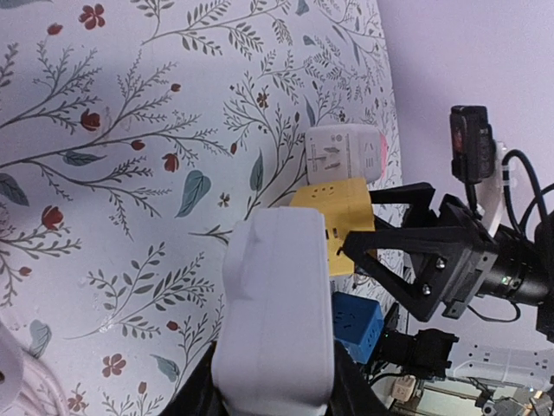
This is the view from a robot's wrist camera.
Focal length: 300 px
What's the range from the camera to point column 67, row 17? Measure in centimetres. 10.7
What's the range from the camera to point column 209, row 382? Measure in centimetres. 6.8
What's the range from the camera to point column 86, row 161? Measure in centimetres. 12.9
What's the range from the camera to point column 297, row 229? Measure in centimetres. 10.8
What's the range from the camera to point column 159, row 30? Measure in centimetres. 15.1
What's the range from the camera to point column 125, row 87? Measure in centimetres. 14.1
